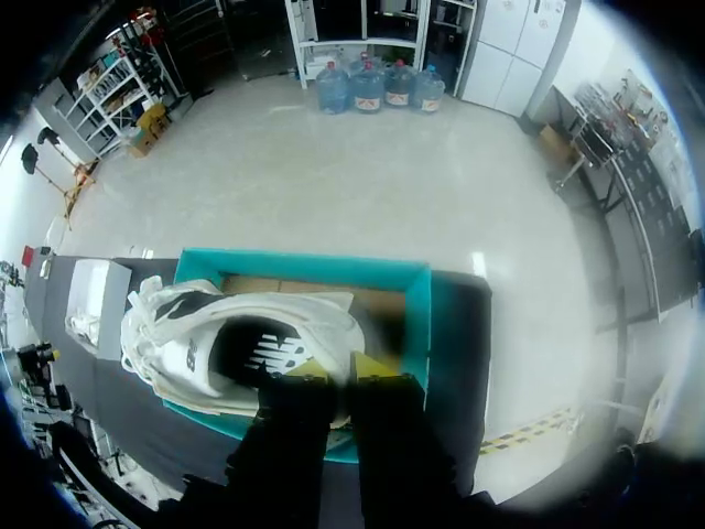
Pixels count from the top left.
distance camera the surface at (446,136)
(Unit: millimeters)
1564 millimeters.

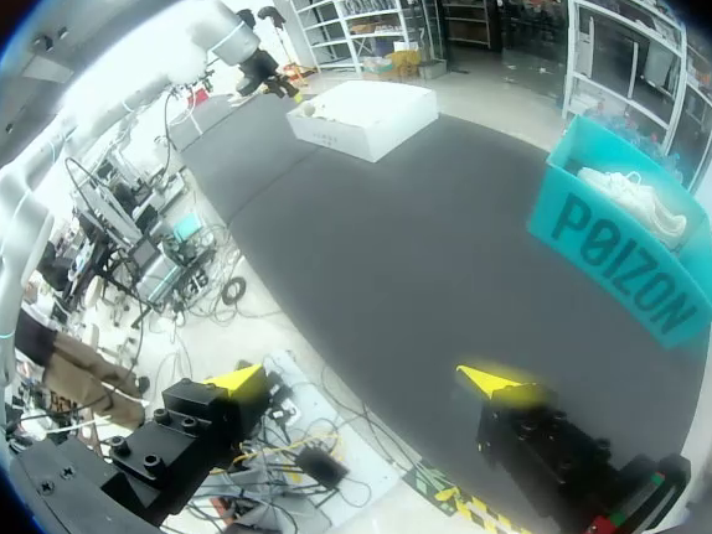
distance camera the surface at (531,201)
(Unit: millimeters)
436 millimeters.

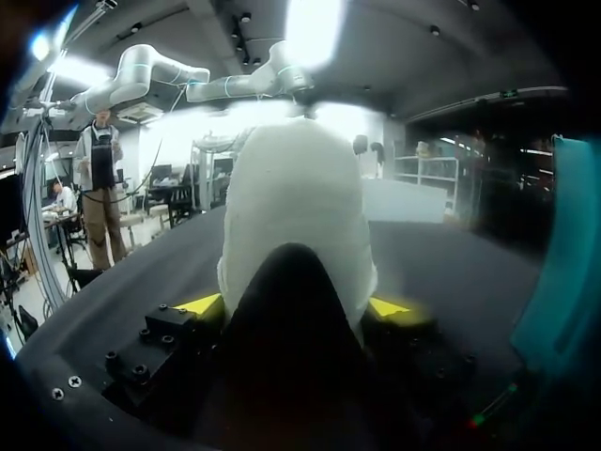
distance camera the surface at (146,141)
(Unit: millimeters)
3846 millimeters.

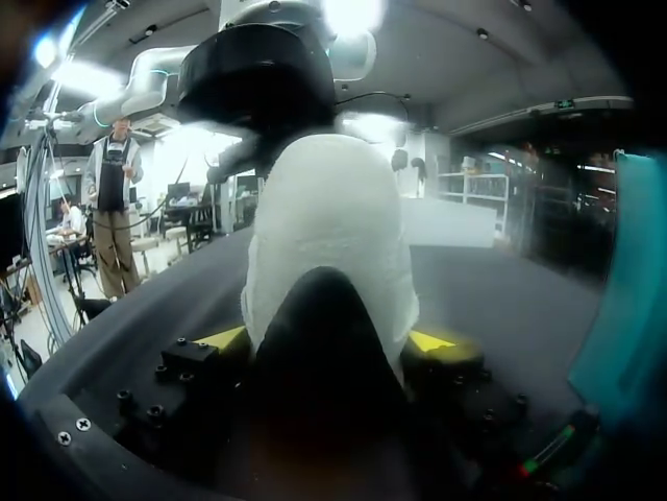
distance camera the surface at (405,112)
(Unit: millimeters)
4093 millimeters.

